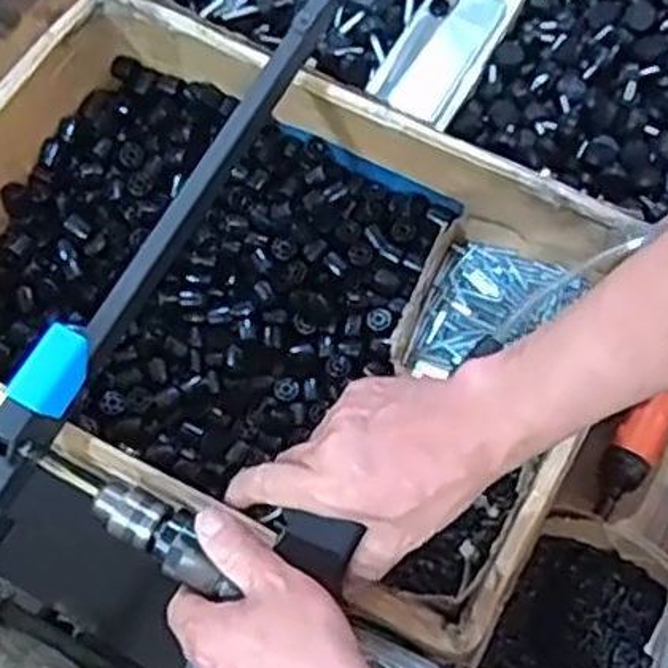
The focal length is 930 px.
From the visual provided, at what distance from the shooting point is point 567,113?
2.840ft

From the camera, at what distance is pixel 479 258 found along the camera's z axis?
32.53 inches

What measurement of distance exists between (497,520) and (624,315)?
0.30 metres

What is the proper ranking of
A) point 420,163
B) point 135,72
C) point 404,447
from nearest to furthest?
point 404,447, point 420,163, point 135,72

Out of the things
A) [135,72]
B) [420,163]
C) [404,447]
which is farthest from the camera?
[135,72]

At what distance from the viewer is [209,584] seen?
57.0 cm

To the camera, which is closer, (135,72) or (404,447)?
(404,447)

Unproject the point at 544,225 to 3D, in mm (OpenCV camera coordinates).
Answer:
(175, -90, 762)

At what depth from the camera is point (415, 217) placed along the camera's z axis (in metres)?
0.82

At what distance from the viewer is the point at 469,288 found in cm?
82.8

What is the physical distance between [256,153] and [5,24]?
3.889ft

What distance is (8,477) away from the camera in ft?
1.93

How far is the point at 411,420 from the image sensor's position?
0.54 metres

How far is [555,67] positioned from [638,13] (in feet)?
0.32

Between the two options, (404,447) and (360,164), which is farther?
(360,164)

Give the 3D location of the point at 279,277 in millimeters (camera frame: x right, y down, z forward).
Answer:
(-48, -50, 821)

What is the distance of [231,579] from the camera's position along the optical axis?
21.84 inches

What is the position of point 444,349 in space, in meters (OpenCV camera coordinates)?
(0.096, 0.013, 0.806)

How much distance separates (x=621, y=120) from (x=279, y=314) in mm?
363

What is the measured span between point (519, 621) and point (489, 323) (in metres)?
0.25

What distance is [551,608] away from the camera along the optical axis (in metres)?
0.76

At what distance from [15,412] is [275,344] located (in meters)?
0.29

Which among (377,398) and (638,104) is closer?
(377,398)
